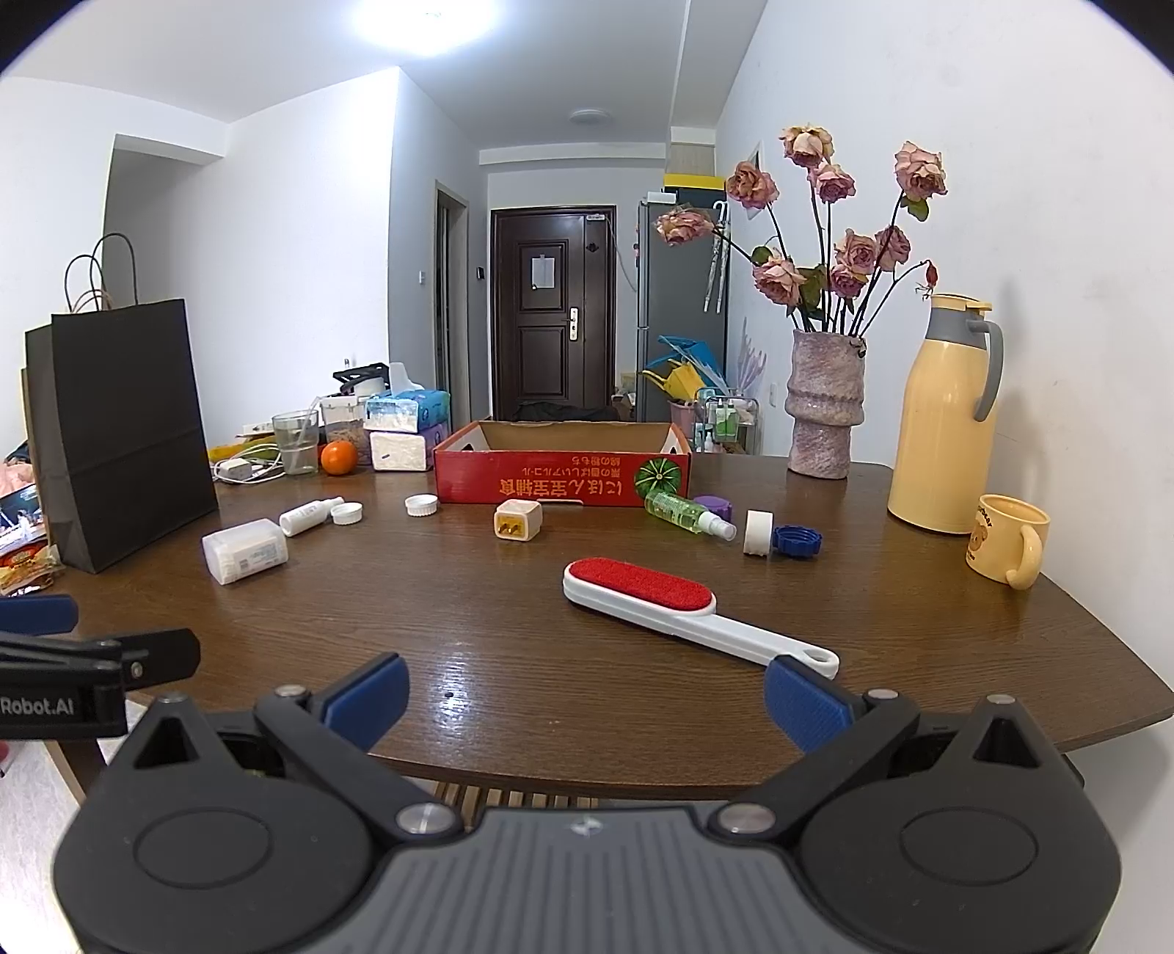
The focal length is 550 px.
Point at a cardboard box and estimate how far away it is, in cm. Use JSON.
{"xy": [577, 461], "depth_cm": 67.8}
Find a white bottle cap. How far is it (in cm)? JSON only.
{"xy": [706, 521], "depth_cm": 59.2}
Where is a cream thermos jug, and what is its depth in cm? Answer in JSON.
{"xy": [947, 419], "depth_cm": 57.6}
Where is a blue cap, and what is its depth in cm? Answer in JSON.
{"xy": [792, 541], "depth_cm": 54.2}
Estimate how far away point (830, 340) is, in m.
0.763
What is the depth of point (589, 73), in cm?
260.0
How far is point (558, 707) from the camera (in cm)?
33.7
